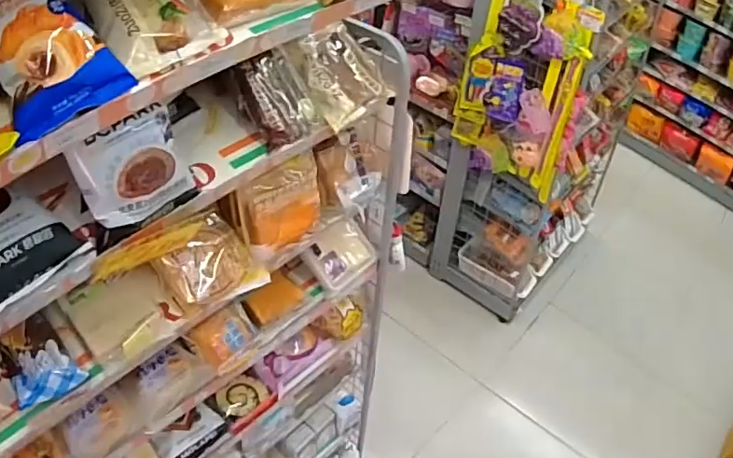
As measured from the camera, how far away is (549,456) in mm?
1834

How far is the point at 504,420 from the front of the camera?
194.0 centimetres

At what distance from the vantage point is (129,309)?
66.6cm

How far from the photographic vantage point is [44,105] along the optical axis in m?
0.397

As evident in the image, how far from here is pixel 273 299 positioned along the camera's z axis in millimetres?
881

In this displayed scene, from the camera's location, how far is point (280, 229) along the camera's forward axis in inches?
29.13

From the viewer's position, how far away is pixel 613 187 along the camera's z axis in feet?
8.036
